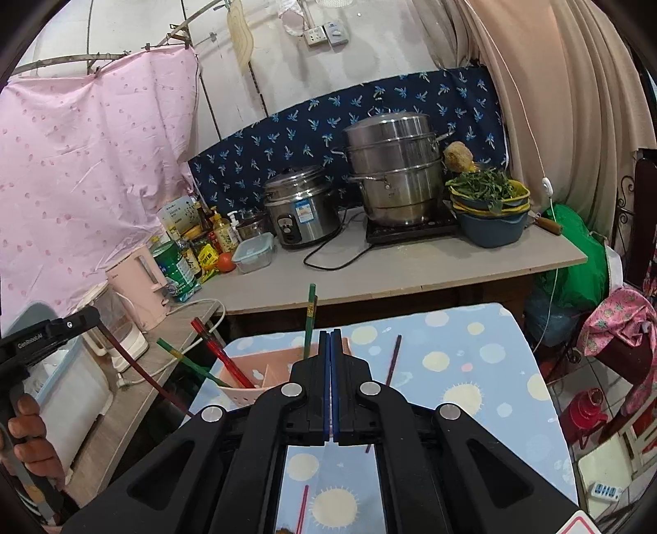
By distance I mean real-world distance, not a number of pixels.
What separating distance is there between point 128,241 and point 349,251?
2.771ft

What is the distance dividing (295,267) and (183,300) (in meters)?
0.440

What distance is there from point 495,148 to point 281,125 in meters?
0.859

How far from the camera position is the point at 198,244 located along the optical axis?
3.210ft

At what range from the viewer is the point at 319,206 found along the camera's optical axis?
84.0cm

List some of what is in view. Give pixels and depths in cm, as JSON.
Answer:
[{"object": "dark purple chopstick", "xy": [393, 362], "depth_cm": 42.6}, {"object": "holder", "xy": [246, 376], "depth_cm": 35.6}, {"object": "red chopstick", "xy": [222, 355], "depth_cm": 33.1}]

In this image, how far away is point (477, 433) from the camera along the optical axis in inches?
2.00

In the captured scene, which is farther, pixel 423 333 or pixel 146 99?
pixel 146 99

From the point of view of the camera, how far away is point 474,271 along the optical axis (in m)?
0.523

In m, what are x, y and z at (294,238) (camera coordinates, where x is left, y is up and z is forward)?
(0.122, 0.129, 0.863)

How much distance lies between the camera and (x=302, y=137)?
94.2cm

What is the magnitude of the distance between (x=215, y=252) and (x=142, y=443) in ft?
2.677

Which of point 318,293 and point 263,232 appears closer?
point 318,293

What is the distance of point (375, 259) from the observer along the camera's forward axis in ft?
2.288

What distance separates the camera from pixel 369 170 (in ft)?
2.142

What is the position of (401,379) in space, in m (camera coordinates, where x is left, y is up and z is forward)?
(-0.119, -0.172, 0.387)

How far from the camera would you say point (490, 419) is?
0.266m

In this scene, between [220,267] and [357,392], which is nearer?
[357,392]
